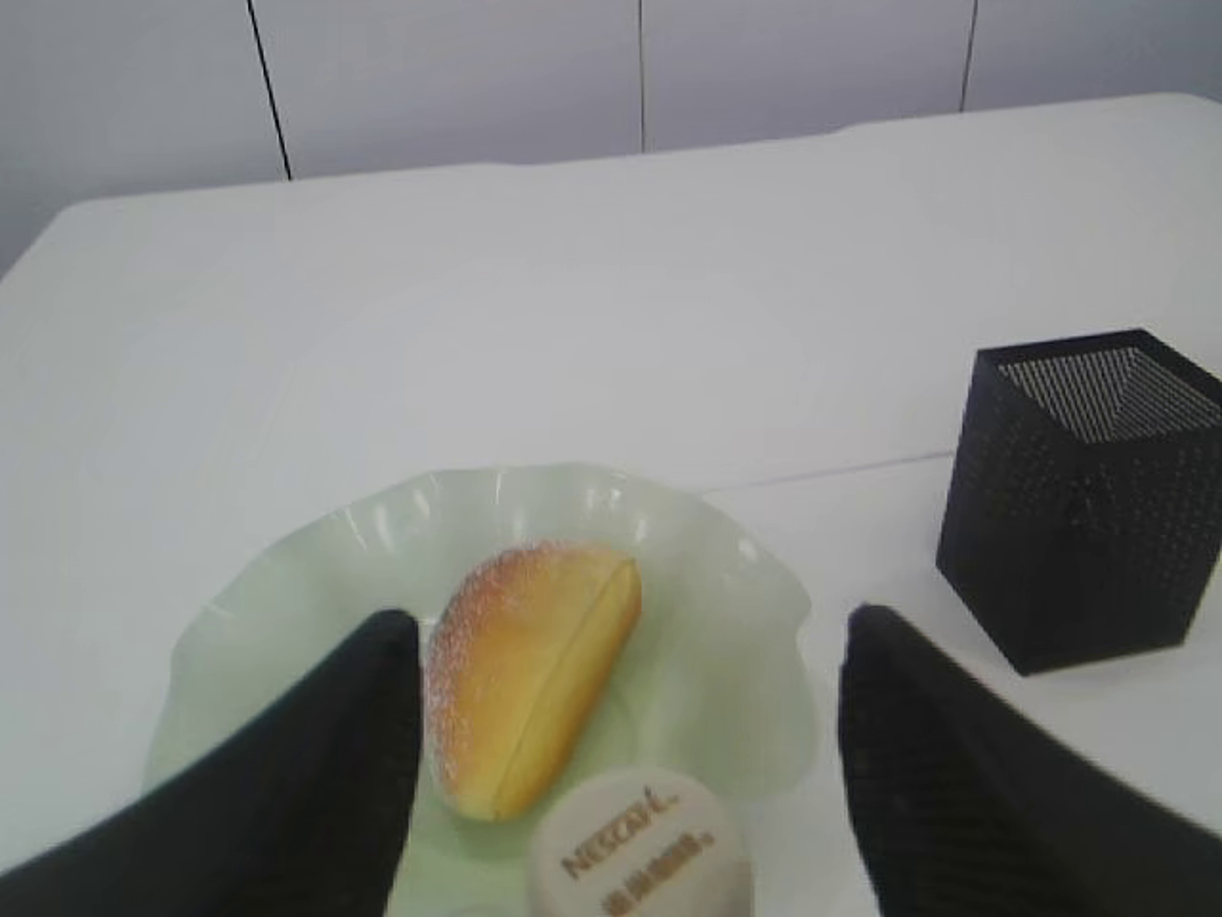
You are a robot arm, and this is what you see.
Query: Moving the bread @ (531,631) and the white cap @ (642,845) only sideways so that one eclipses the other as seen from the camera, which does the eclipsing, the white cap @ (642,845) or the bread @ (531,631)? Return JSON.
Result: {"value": "the white cap"}
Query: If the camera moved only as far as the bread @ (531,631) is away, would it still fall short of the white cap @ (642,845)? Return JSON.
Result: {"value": "no"}
